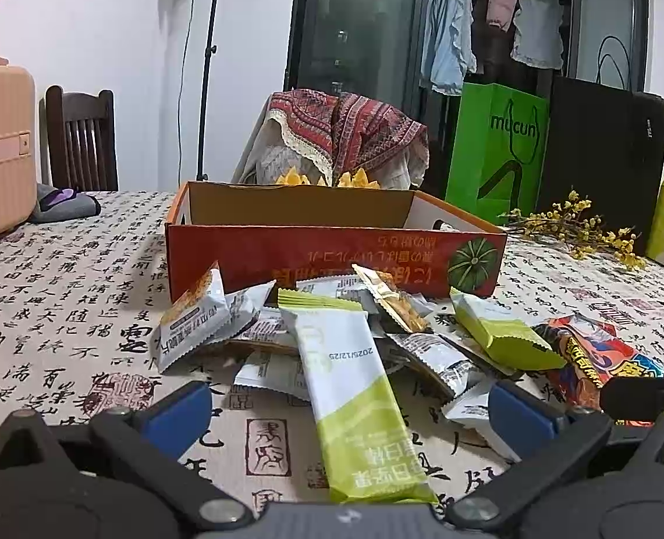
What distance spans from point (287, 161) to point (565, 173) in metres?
0.818

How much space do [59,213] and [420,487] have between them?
633mm

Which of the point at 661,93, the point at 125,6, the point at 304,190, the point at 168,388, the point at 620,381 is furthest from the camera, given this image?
the point at 661,93

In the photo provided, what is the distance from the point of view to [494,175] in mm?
760

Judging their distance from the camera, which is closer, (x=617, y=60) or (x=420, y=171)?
(x=420, y=171)

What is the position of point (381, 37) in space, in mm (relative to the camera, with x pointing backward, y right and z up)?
(-2037, 247, 1215)

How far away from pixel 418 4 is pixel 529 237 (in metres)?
1.818

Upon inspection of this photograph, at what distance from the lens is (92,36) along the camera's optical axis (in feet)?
3.179

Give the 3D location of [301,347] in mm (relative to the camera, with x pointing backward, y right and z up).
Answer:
(-232, -17, -42)

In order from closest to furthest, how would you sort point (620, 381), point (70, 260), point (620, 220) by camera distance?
point (620, 381) < point (70, 260) < point (620, 220)

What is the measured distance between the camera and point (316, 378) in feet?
0.706

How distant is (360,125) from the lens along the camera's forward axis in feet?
4.227

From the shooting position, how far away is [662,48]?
205.5cm

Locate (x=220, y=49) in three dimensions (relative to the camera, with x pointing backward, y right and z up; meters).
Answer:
(-1.739, -0.508, 0.989)

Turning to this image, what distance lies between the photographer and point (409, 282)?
0.406m

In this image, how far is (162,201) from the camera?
2.386 ft

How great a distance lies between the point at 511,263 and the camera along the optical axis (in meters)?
0.567

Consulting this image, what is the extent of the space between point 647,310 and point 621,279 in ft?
0.406

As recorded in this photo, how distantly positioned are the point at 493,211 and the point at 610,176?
0.254 meters

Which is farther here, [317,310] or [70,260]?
[70,260]

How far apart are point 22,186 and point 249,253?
41.8 centimetres

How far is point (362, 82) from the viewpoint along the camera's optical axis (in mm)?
2120

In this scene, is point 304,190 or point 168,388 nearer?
point 168,388
